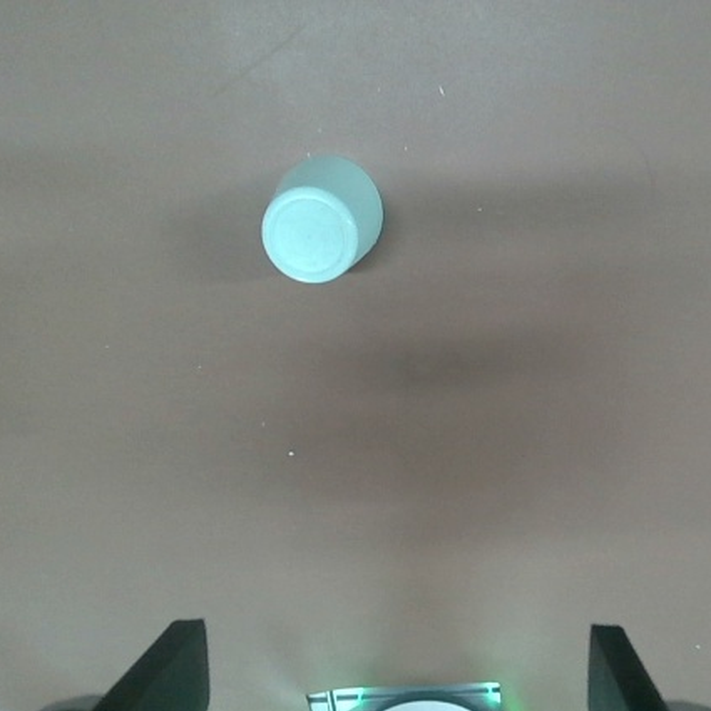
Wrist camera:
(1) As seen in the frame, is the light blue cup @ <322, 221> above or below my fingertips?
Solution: above
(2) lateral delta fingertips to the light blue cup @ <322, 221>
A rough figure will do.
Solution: left by 0.06 m
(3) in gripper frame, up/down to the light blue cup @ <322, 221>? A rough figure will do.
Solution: up by 0.14 m
